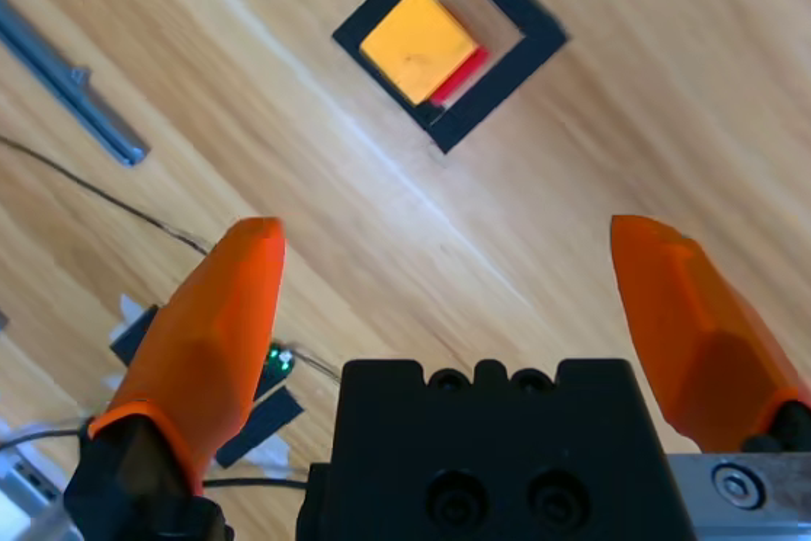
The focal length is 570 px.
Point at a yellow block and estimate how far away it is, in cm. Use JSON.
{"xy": [416, 47], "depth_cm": 26.8}
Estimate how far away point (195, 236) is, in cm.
39.3
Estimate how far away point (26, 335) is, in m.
0.430
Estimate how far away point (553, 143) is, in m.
0.348
